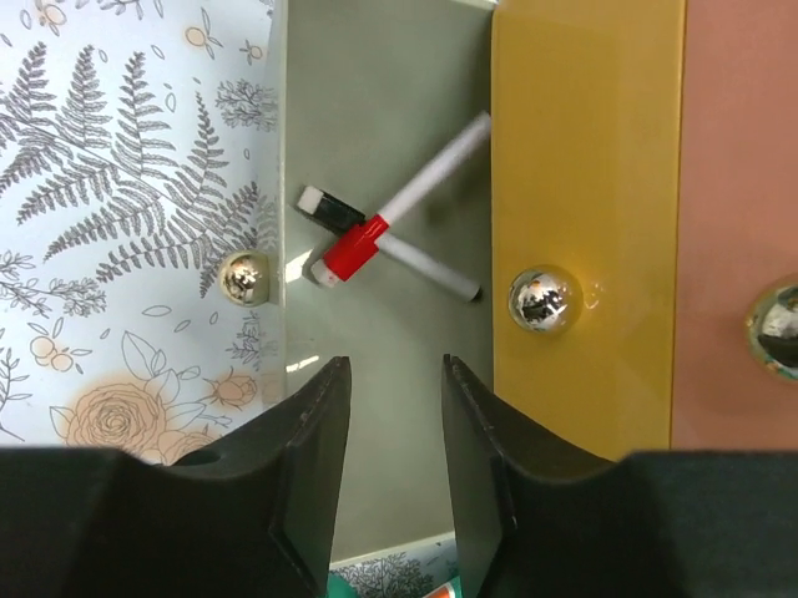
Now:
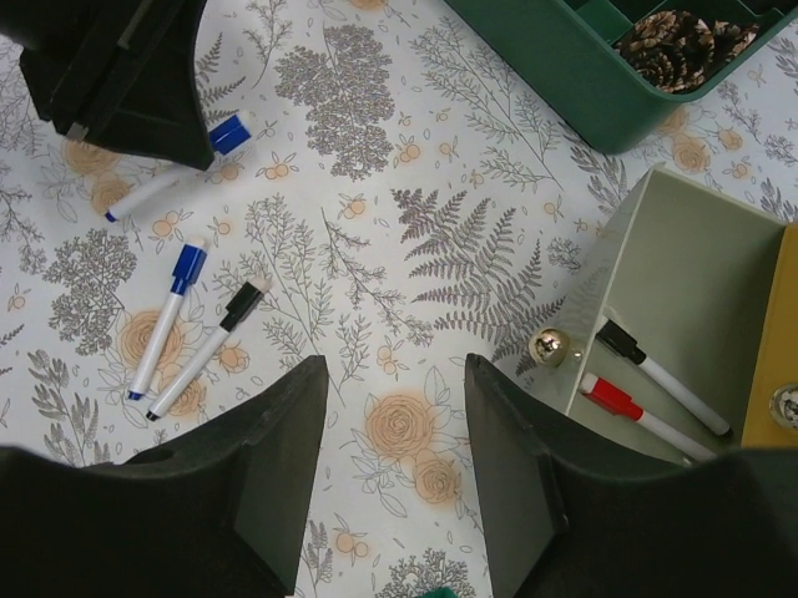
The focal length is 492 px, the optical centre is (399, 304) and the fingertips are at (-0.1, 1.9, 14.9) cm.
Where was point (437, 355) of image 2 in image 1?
[123, 316]
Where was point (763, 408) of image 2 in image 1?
[505, 300]
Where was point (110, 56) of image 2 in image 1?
out of view
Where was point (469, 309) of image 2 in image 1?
[139, 236]
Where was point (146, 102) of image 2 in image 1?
out of view
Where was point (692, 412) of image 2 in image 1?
[439, 283]
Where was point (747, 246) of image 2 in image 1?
[457, 45]
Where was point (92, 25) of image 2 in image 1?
out of view
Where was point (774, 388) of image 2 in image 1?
[514, 275]
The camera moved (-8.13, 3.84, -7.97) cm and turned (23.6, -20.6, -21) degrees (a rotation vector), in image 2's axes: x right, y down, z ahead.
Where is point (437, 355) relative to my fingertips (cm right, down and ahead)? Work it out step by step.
In image 1: (123, 316)
Lens distortion: small
Corrected for the turn = (123, 316) rotated by (-23.6, 20.6, 21) degrees = (290, 449)
Shift in x = 290 - 437 = -147 px
Pixels from centre = 290 - 399 = -109 px
Depth = (focal length * move right - pixels from centre * move ahead) / shift = (492 * (-8.13) - (-109) * (-7.97)) / (-147) = (-3999.96 - 868.73) / (-147) = -4868.69 / (-147) = 33.1 cm
Right of the camera = (x - centre x) * depth / focal length = (437 - 399) * 33.1 / 492 = 2.6 cm
Down from the camera = (y - centre y) * depth / focal length = (355 - 304) * 33.1 / 492 = 3.4 cm
Offset = (right, down, depth) - fingertips = (2.6, 3.4, 33.1) - (-0.1, 1.9, 14.9) = (2.7, 1.5, 18.2) cm
Would the fingertips close on that exact spot? no
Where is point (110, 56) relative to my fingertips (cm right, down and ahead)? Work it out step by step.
In image 1: out of view, so can't triangulate
Estimated depth ≈ 20.5 cm
Right of the camera ≈ -12.2 cm
Down from the camera ≈ -10.5 cm
Offset = (right, down, depth) - fingertips = (-12.2, -10.5, 20.5) - (-0.1, 1.9, 14.9) = (-12.1, -12.4, 5.6) cm
Would the fingertips close on that exact spot? no
